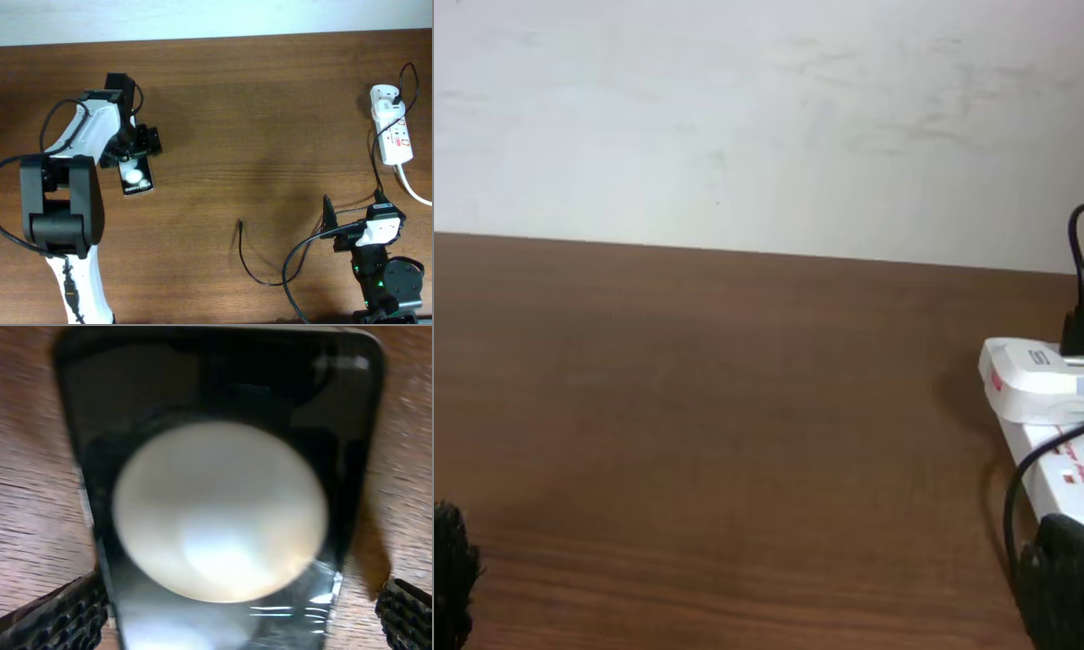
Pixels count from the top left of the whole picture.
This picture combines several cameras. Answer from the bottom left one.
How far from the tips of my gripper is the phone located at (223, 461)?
My estimate: 1.8 inches.
